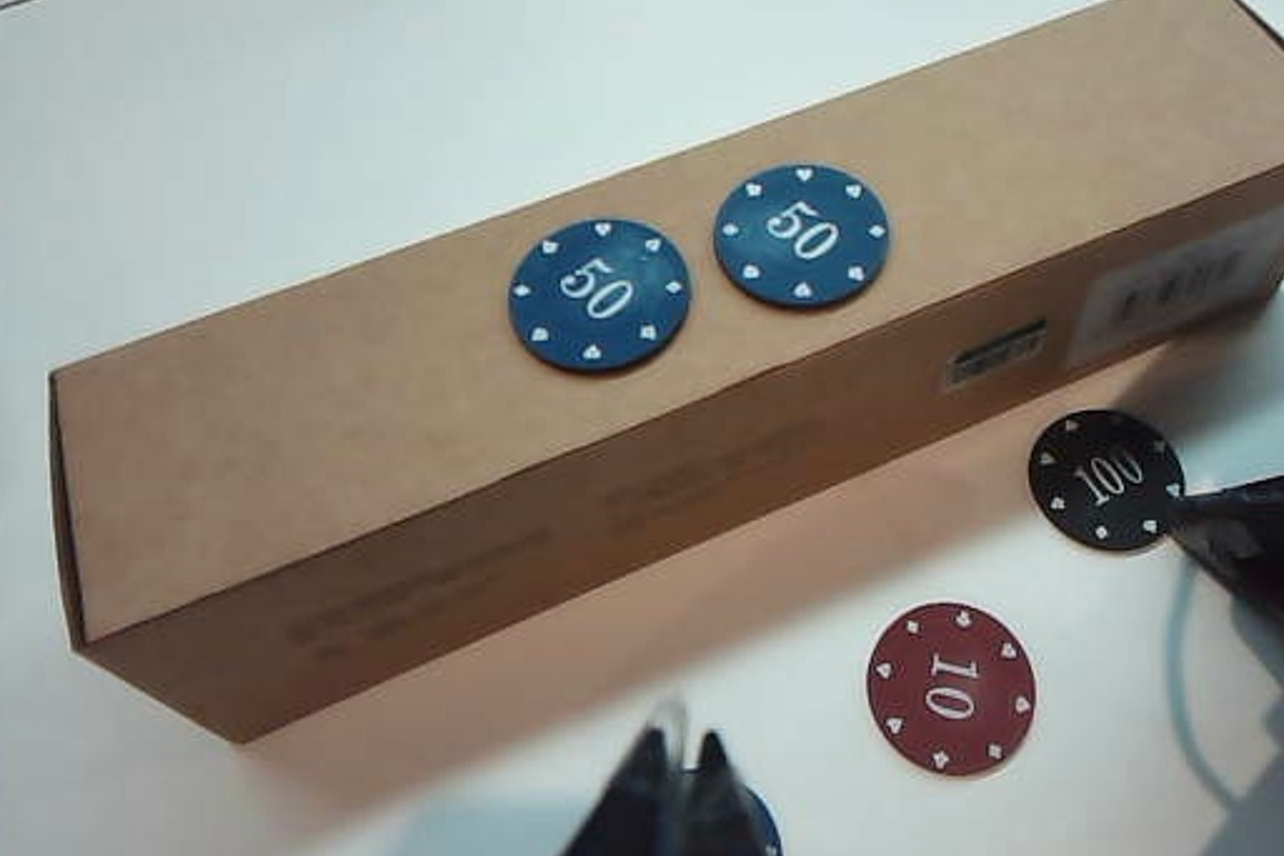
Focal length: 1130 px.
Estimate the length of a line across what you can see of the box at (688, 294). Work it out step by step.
True span: about 8.9 cm
Endpoints: (643, 168), (766, 512)
Span in pixels = sqrt((766 - 643)^2 + (512 - 168)^2) = 365 px
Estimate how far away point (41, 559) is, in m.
0.284
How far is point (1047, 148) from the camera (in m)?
0.264
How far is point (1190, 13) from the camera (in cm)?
28.7
